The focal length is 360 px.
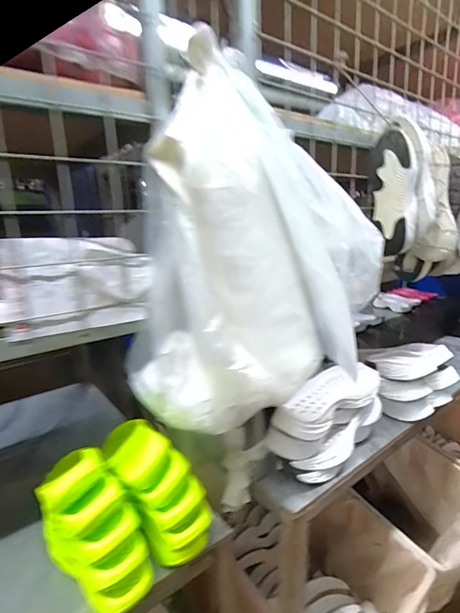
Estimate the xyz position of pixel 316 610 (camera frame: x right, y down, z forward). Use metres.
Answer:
(0.247, 0.865, 1.028)

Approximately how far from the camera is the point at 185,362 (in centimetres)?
56.5

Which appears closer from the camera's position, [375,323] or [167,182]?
[167,182]

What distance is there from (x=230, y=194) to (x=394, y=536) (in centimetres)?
114.4

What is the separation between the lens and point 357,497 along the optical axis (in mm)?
1191

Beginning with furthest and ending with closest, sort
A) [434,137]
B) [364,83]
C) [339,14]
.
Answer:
1. [434,137]
2. [364,83]
3. [339,14]

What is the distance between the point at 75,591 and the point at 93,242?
491 mm

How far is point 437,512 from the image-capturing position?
4.716 ft

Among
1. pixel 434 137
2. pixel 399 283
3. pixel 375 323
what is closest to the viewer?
pixel 434 137

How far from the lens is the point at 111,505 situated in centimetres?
47.6

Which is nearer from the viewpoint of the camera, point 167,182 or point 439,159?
point 167,182

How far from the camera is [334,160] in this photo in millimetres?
720

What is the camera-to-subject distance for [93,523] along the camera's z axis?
1.518ft

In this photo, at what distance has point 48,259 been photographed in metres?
0.471

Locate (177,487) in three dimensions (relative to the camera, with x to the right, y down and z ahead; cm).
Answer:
(-7.7, 26.4, 52.9)

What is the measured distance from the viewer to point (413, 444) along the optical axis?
1542mm

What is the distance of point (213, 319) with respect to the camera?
0.486 m

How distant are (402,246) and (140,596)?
760 mm

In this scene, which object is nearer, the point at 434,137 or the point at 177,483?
the point at 177,483

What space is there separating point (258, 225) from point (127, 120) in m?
0.234

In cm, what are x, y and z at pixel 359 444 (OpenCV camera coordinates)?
(29.7, 31.6, 82.9)

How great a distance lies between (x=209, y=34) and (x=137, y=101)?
0.468ft

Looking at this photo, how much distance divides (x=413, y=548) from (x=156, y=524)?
2.984 feet
